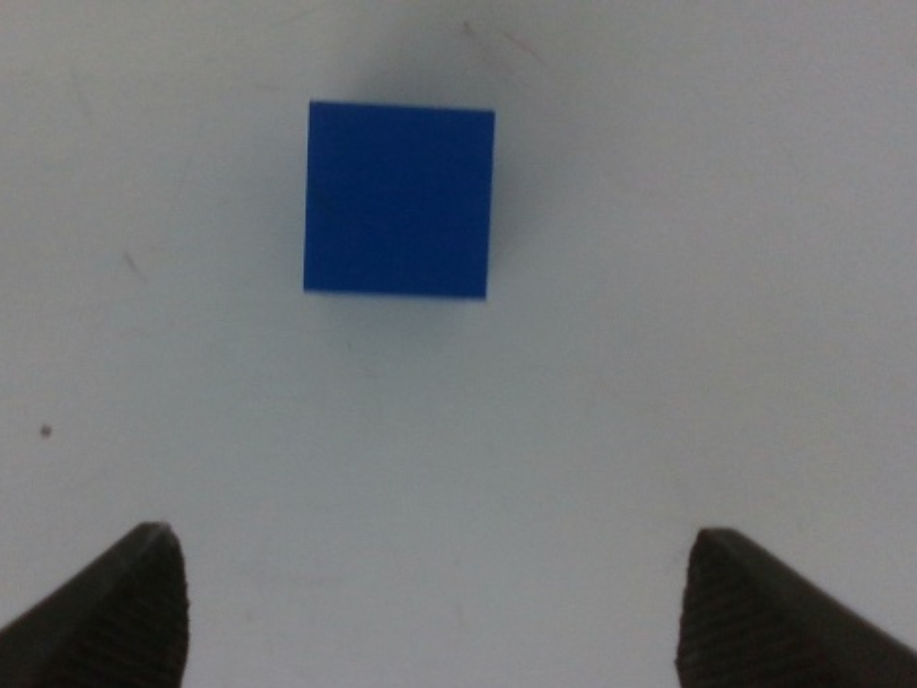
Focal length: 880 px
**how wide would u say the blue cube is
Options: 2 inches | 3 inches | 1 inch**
2 inches

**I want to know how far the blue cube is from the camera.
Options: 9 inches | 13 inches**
9 inches

